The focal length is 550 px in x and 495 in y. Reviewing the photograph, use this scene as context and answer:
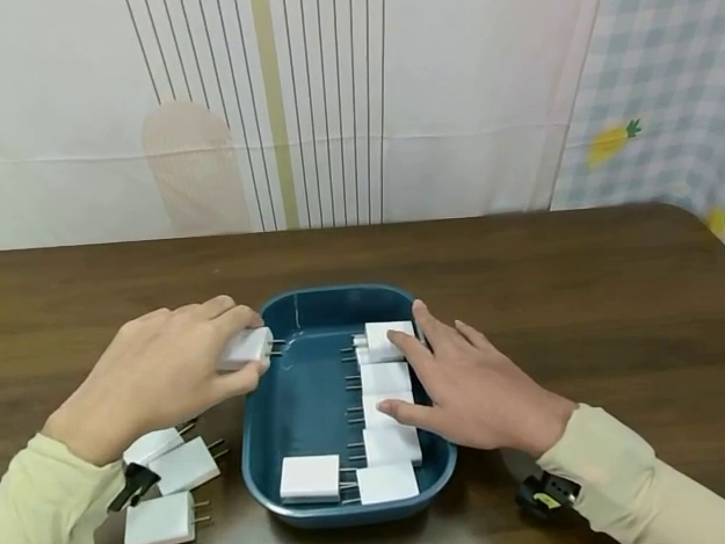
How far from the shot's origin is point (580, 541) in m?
0.44

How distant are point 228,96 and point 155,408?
0.38 meters

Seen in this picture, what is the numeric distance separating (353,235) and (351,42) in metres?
0.27

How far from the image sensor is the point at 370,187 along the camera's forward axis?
71.2 cm

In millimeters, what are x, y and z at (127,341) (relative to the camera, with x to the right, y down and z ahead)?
(-164, 54, 394)

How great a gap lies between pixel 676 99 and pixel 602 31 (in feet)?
0.55

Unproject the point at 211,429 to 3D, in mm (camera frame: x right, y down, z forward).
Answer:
(-136, 156, 506)

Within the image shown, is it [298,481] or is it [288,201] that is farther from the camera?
[288,201]

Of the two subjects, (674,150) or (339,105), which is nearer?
(339,105)

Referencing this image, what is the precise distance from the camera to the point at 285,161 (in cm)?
65.8

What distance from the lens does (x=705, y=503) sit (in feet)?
1.19

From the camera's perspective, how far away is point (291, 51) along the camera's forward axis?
0.56 metres

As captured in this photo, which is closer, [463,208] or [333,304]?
[333,304]

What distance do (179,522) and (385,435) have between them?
0.18 metres

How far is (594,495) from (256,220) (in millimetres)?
519

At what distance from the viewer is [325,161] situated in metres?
0.67

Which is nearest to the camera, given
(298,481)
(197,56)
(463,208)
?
(298,481)

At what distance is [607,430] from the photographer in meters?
0.38

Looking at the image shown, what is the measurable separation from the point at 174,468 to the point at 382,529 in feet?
0.59

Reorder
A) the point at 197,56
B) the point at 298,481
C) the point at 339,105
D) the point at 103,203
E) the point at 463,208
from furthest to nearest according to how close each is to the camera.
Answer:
the point at 463,208, the point at 103,203, the point at 339,105, the point at 197,56, the point at 298,481

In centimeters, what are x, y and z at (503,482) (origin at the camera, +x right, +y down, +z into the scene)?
(12.0, 19.8, 47.4)

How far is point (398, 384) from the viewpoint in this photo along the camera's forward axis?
1.714 ft

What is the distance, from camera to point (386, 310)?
0.62 metres
